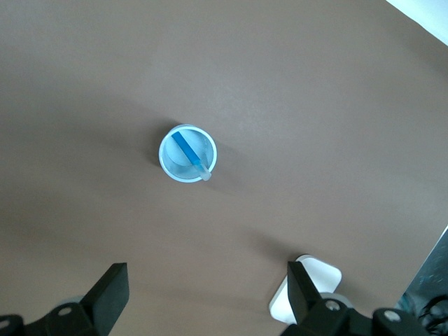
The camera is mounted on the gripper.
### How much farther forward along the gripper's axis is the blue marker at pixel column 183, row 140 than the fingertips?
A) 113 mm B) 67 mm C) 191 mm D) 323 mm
D

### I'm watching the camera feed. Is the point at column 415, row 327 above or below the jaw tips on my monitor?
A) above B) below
B

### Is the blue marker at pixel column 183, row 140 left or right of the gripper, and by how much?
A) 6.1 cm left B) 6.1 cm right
A

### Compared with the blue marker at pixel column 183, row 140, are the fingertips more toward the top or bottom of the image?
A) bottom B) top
A

